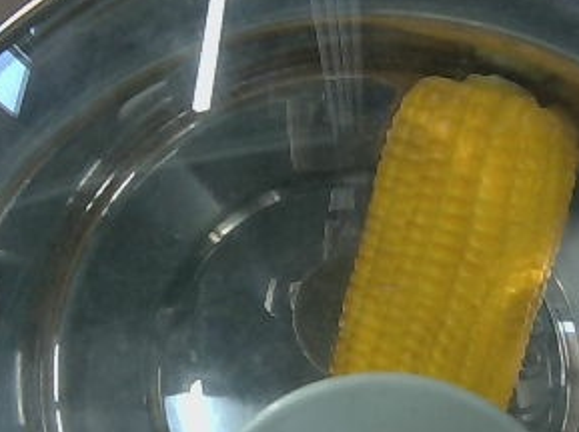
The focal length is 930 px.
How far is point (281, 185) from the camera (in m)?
0.286
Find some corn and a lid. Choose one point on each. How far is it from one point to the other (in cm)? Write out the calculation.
Corn: pixel (463, 223), depth ≈ 22.9 cm
Lid: pixel (95, 259), depth ≈ 26.0 cm
Gap across the image ≈ 9.9 cm
Depth gap = 26.0 − 22.9 = 3.1 cm
Straight-line distance = √(gap across the image² + depth gap²) = √(9.9² + 3.1²) = 10.4 cm
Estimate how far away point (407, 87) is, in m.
0.241
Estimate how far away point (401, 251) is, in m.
0.235
